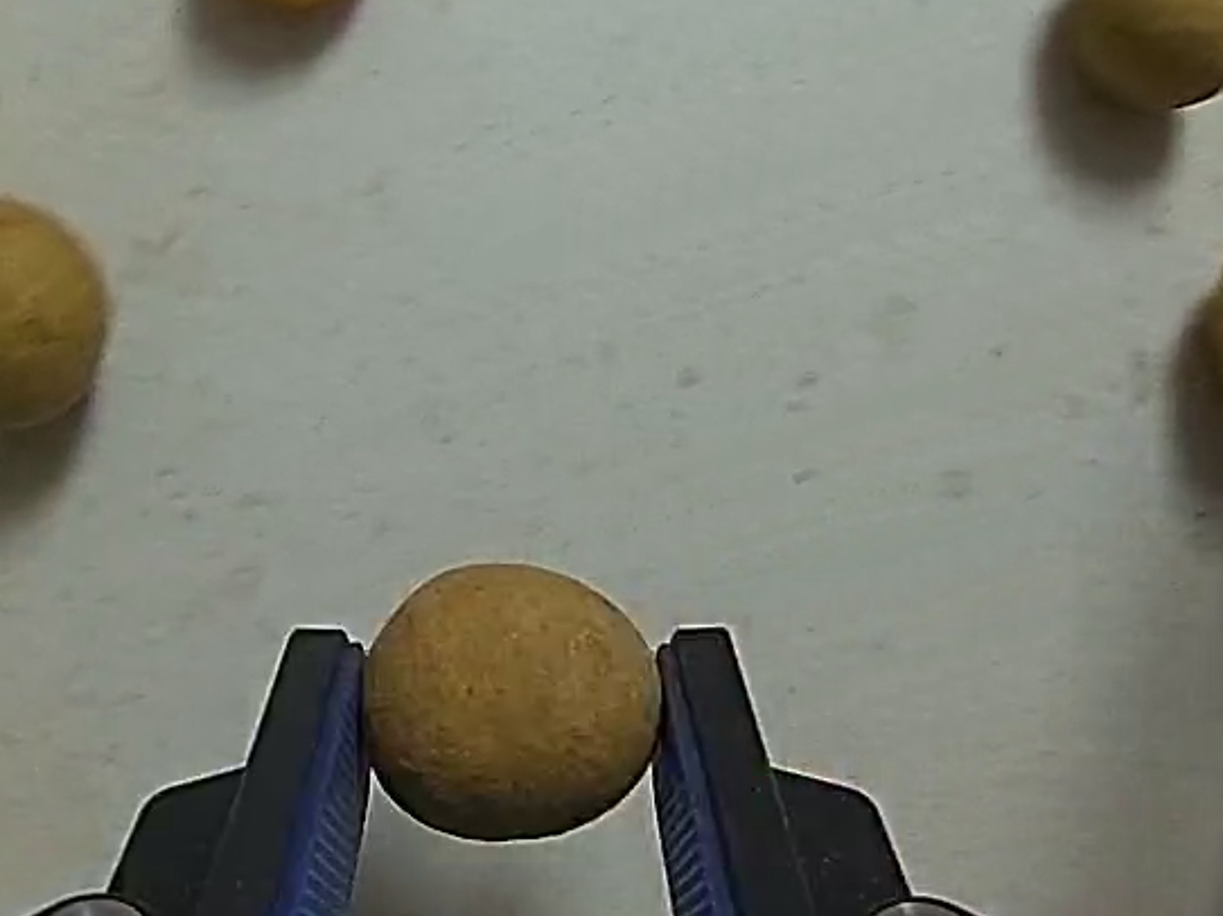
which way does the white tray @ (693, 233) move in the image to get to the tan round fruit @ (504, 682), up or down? Down.
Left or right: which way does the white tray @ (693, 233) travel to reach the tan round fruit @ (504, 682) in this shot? Left.
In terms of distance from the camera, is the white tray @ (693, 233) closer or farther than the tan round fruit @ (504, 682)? Farther.
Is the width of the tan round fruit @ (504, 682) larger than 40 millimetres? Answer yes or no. No.
